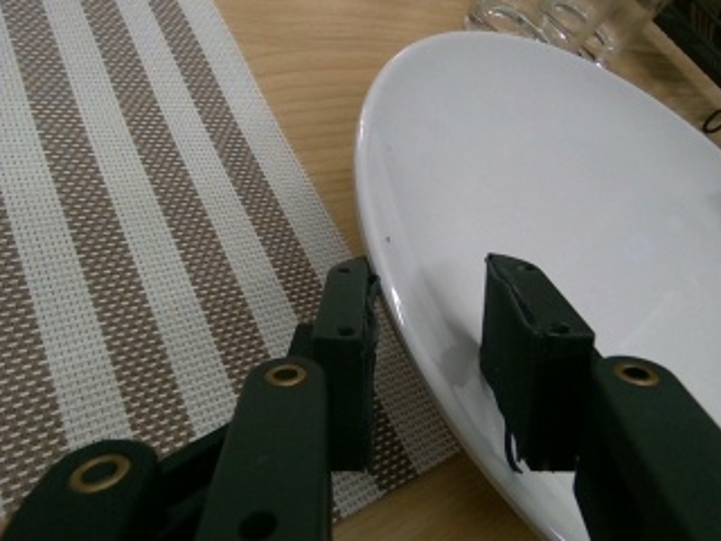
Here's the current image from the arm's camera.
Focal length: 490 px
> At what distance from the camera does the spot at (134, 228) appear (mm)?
132 mm
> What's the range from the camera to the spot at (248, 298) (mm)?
133 mm
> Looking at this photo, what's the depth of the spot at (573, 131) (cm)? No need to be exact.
20 cm
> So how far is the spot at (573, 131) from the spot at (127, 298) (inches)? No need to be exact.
7 in
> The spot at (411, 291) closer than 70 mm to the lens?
No
